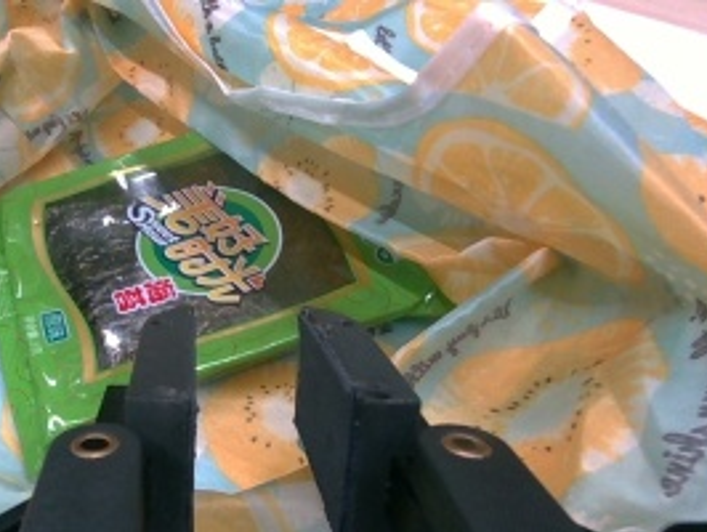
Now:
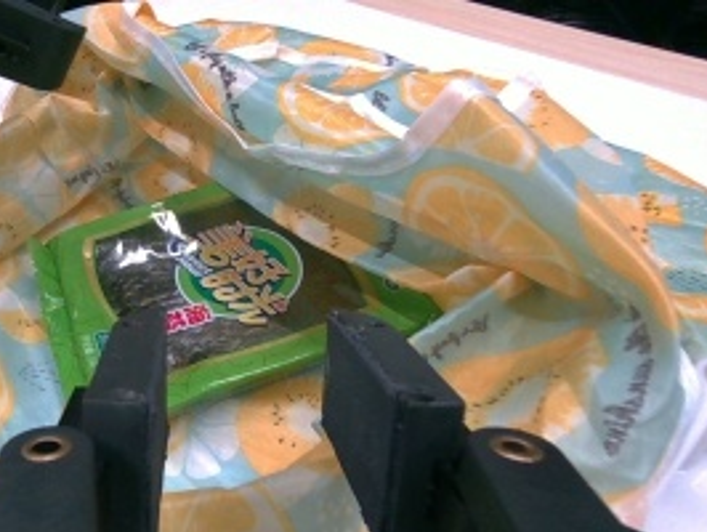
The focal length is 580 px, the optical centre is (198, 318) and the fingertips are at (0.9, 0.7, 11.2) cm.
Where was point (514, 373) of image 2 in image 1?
[540, 372]
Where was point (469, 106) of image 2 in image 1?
[501, 39]
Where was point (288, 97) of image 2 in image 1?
[278, 30]
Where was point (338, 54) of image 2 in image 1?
out of view
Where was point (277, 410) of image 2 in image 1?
[250, 405]
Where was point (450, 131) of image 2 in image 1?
[475, 72]
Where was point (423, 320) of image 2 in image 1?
[420, 299]
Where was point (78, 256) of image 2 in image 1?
[25, 221]
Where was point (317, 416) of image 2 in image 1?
[292, 412]
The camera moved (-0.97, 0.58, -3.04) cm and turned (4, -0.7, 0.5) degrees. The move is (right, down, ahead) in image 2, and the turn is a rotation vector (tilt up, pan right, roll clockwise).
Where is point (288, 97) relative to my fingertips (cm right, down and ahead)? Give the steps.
Same point in image 1: (278, 30)
Lens distortion: small
With the camera's turn undone = (278, 30) rotated by (-4, 0.7, -0.5) degrees = (280, 78)
Shift in y = 78 - 97 = -19 px
Pixels from centre = 78 - 318 = -240 px
Depth = (focal length * move down - pixels from centre * move ahead) / shift = (580 * 0.58 - (-240) * (-3.04)) / (-19) = (336.4 - 729.6) / (-19) = -393.2 / (-19) = 20.7 cm
Right of the camera = (x - centre x) * depth / focal length = (288 - 198) * 20.7 / 580 = 3.2 cm
Down from the camera = (y - centre y) * depth / focal length = (97 - 318) * 20.7 / 580 = -7.9 cm
Offset = (right, down, depth) - fingertips = (3.2, -7.9, 20.7) - (0.9, 0.7, 11.2) = (2.3, -8.6, 9.5) cm
Between the fingers? no
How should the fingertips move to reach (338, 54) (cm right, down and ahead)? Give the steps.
Same point in image 1: out of view, so can't triangulate
Depth ≈ 31.5 cm
Right of the camera ≈ 7.7 cm
Down from the camera ≈ -14.5 cm
Offset = (right, down, depth) - fingertips = (7.7, -14.5, 31.5) - (0.9, 0.7, 11.2) = (6.8, -15.2, 20.3) cm
Between the fingers? no
